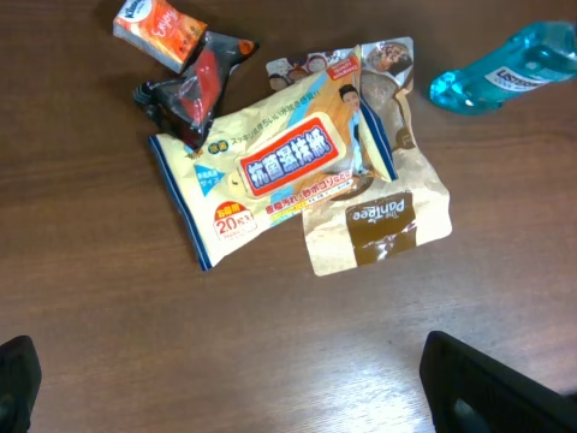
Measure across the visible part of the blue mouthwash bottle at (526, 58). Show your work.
Real size ~ 5.3 cm
Edge pixels: (517, 34), (537, 86)
Size in pixels = sqrt((537 - 517)**2 + (86 - 34)**2) = 56 px
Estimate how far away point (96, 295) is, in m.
0.361
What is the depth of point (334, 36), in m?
0.431
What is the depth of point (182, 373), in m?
0.371
